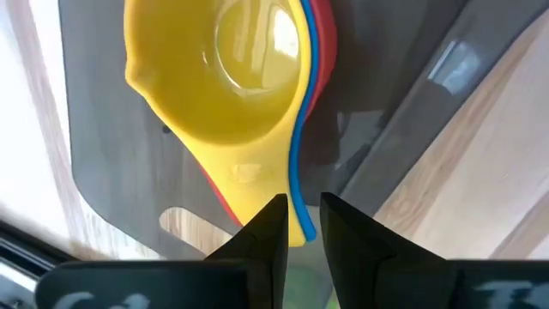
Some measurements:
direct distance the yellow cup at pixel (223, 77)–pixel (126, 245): 26 cm
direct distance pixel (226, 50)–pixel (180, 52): 3 cm
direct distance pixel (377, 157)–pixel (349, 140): 2 cm
